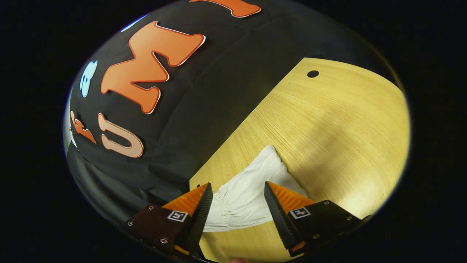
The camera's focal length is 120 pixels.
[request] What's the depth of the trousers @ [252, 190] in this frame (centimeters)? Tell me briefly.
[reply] 30.5 centimetres, roughly.
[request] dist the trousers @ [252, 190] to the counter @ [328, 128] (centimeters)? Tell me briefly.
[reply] ~29.2 centimetres
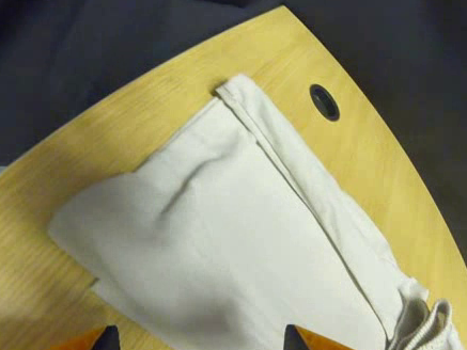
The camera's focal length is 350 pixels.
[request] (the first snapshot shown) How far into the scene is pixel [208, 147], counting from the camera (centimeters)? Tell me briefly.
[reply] Estimated at 56.3 centimetres.
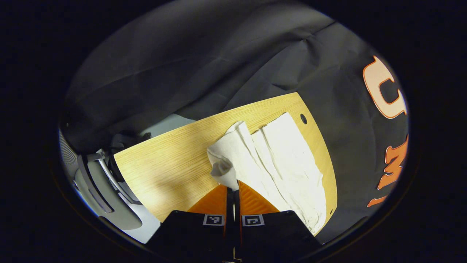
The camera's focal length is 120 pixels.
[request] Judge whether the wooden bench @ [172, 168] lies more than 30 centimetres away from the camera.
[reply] no
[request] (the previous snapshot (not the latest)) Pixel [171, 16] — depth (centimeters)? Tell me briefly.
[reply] Roughly 45.8 centimetres from the viewpoint.
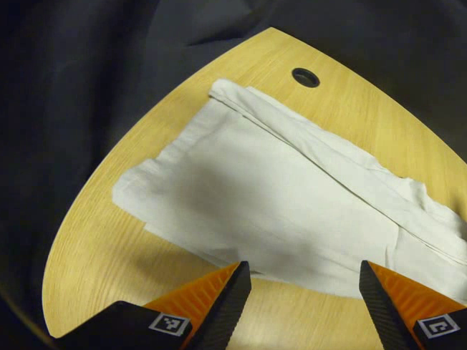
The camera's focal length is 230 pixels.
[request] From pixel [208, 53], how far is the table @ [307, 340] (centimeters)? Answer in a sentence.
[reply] It's about 57.5 centimetres.
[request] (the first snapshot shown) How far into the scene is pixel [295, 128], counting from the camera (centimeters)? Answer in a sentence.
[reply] Its depth is about 32.6 centimetres.
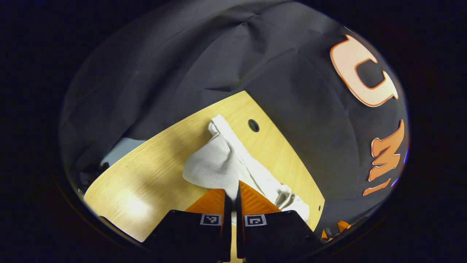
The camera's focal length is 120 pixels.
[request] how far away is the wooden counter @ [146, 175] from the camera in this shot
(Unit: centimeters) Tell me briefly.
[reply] 16.5 centimetres.
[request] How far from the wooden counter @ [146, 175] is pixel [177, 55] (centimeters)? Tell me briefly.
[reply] Looks like 40.5 centimetres.
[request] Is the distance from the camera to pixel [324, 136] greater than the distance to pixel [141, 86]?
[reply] yes
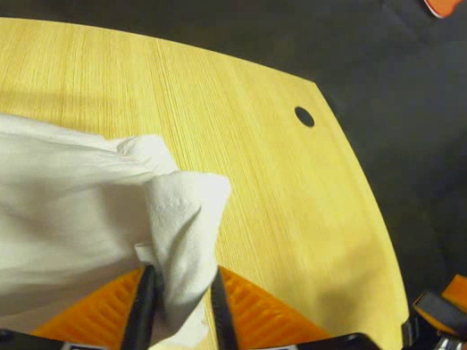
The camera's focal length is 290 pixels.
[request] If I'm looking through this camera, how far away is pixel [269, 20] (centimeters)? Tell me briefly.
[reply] Around 41.1 centimetres.
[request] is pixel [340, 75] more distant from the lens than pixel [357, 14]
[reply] yes
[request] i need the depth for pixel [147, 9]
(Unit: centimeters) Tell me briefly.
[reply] Approximately 36.3 centimetres.
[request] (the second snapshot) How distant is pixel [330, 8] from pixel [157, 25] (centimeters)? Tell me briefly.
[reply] Approximately 28.2 centimetres.
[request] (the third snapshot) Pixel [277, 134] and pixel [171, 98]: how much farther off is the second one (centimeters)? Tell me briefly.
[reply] 22.9 centimetres farther.
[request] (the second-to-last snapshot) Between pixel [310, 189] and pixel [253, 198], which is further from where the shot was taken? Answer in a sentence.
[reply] The farther one is pixel [310, 189].
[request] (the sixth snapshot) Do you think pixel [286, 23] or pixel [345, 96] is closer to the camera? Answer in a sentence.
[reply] Pixel [286, 23] is closer.
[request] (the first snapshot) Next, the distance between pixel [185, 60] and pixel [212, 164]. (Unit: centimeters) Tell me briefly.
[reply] Looks like 54.4 centimetres.
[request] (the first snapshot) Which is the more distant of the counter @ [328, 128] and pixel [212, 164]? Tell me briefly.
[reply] pixel [212, 164]
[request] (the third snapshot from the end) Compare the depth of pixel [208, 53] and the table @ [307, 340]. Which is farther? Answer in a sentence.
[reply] Pixel [208, 53] is the farther one.
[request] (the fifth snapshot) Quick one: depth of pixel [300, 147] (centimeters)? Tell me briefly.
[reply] Somewhere near 52.3 centimetres.
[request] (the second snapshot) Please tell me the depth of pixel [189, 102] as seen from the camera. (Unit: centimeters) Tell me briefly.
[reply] Somewhere near 28.1 centimetres.
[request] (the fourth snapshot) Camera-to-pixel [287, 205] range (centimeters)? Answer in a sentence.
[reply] Pixel [287, 205] sits about 28.2 centimetres away.
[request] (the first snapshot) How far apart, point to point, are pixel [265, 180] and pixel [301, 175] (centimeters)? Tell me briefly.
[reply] Around 9.9 centimetres, point to point.
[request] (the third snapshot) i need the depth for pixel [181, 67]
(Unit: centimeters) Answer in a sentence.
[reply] It's 35.7 centimetres away.
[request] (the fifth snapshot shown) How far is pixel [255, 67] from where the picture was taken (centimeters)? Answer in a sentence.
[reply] I'd estimate 41.4 centimetres.
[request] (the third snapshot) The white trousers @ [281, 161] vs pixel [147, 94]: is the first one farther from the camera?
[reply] no
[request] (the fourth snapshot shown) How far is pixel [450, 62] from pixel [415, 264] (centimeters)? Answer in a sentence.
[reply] That's roughly 48.0 centimetres.
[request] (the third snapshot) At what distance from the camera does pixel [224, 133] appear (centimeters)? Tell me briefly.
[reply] Depth: 24.7 centimetres.
